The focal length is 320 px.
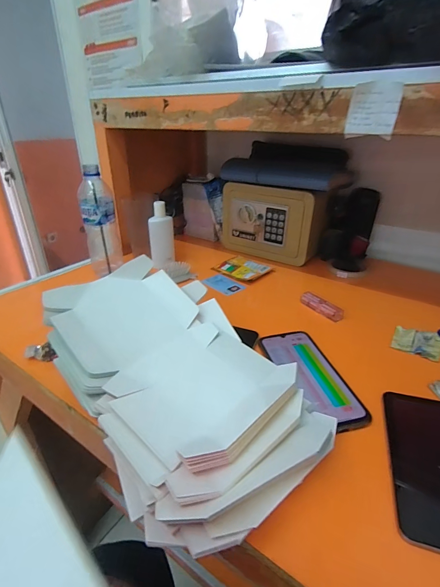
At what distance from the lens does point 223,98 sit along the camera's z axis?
0.482 meters

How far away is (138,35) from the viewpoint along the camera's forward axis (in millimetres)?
915

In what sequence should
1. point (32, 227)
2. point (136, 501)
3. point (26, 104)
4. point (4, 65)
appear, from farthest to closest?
1. point (32, 227)
2. point (26, 104)
3. point (4, 65)
4. point (136, 501)

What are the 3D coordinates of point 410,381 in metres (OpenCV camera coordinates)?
(0.255, 0.118, 0.423)

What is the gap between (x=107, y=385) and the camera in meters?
0.356

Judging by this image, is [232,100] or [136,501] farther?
[232,100]

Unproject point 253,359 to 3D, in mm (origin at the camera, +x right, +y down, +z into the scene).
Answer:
(42, 83, 397)

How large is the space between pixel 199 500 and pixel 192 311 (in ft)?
0.844

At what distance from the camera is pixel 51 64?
69.44 inches

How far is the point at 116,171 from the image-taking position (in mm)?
690

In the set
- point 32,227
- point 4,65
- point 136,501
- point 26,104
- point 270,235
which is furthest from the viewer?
point 32,227

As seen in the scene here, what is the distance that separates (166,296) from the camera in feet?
1.556

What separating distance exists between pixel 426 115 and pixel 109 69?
3.270 feet

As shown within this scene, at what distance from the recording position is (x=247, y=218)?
74.9cm

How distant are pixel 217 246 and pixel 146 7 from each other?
0.664 m

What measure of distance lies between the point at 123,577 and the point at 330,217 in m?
0.764

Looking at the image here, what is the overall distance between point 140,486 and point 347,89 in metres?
0.486

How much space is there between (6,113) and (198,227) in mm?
1512

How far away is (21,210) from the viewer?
1941mm

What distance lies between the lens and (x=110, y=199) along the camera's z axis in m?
0.631

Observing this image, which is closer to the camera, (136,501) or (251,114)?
(136,501)

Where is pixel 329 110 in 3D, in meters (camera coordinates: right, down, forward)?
(0.142, -0.238, 0.412)

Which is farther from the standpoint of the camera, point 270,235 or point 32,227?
point 32,227
